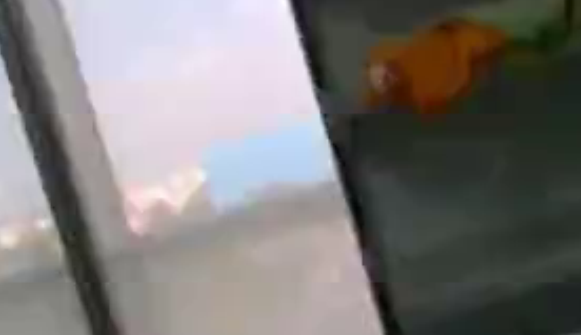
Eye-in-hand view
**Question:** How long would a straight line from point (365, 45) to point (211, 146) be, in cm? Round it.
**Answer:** It comes to 46cm.

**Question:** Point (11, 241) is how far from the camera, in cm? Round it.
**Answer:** Depth: 181cm.

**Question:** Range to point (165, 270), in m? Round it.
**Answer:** That's 1.76m.

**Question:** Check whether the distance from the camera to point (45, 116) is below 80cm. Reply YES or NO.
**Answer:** NO

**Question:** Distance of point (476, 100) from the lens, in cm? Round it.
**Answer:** About 147cm.

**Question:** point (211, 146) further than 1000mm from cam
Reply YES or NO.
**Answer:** YES

